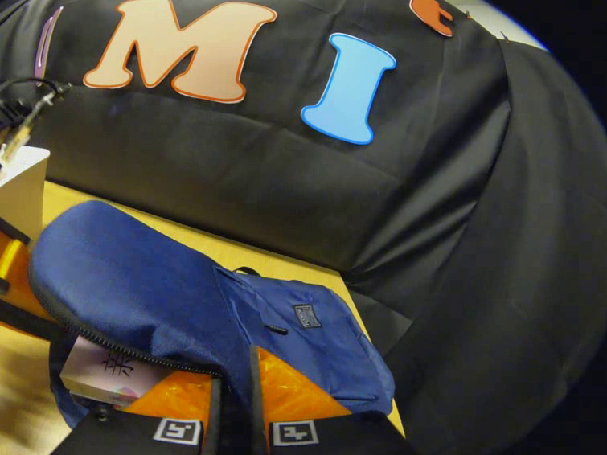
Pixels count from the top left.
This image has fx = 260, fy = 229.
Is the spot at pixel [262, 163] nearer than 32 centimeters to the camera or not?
no
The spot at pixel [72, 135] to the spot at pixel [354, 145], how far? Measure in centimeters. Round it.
around 63 centimeters
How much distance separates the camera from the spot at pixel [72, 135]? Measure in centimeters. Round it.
around 36 centimeters
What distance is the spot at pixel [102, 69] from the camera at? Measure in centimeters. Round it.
around 31 centimeters
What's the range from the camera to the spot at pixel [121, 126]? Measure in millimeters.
around 393 millimeters
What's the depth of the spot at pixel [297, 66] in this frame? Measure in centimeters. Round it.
around 41 centimeters
